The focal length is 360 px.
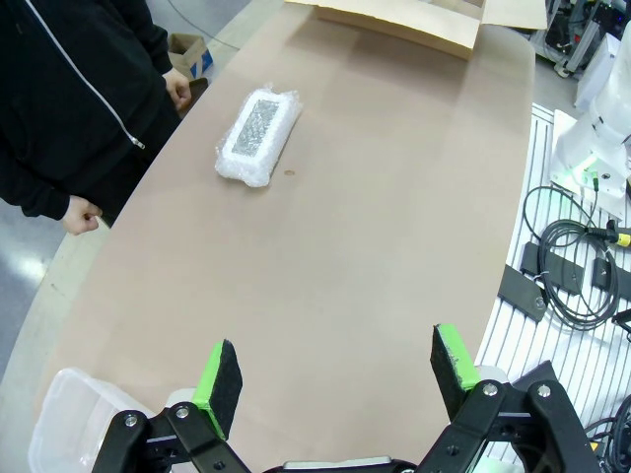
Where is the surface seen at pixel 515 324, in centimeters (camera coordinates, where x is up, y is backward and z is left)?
(-15.7, -57.7, -37.2)

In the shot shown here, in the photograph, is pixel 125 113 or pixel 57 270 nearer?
pixel 125 113

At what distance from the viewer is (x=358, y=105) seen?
585mm

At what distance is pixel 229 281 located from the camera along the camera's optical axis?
1.618 ft

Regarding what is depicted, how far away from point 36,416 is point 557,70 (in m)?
2.754

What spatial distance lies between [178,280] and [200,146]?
235 mm

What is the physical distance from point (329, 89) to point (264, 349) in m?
0.451

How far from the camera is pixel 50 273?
1.482 metres

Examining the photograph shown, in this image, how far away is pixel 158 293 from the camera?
0.493 m

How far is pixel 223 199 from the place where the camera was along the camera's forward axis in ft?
1.768

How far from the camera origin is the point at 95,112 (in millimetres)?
522

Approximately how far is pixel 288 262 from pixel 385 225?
15.0cm

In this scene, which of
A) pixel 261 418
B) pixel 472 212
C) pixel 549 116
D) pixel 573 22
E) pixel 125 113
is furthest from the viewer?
pixel 573 22

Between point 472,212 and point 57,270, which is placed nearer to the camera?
point 472,212

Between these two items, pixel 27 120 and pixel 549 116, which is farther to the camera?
pixel 549 116

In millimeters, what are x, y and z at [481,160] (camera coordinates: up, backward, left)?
(132, -534, -276)

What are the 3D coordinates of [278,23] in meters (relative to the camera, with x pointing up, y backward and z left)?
(0.481, -0.687, 0.079)

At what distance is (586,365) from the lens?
1.740ft

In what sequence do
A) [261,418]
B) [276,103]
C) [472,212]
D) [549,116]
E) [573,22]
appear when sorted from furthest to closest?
[573,22], [549,116], [276,103], [472,212], [261,418]

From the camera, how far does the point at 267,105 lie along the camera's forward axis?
537 millimetres

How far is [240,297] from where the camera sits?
1.588 ft

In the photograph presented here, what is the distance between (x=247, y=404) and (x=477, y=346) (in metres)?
0.319

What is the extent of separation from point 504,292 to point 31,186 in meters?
0.901
